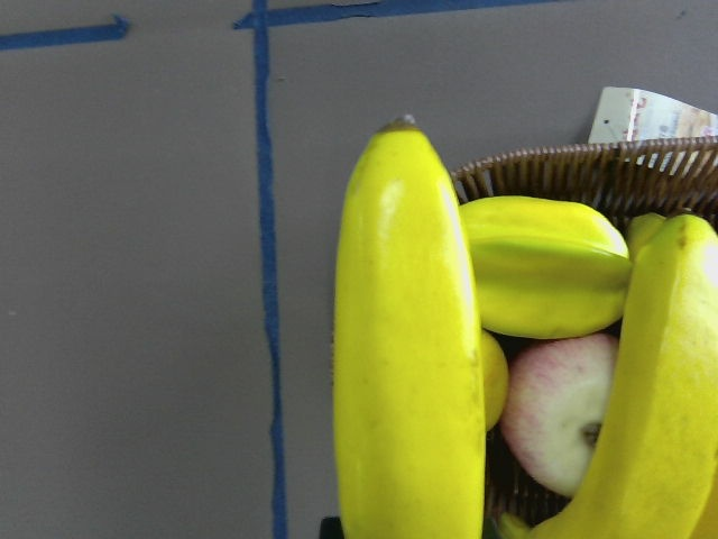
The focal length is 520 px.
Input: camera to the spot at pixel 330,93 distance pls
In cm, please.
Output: 31.7
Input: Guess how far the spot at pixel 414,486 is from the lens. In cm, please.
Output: 11.4
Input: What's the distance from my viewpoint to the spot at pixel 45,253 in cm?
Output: 34.7
